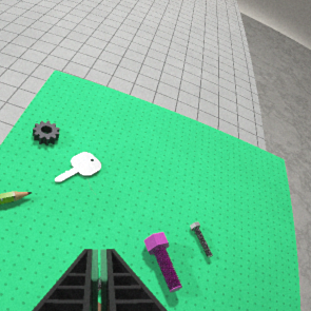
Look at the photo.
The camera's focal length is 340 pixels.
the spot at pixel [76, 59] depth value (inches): 18.2
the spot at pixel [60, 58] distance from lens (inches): 17.8
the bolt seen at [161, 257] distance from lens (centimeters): 27.5
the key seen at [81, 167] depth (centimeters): 32.4
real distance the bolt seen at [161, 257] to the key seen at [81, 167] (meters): 0.118
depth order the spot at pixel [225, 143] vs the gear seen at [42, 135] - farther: spot at pixel [225, 143]
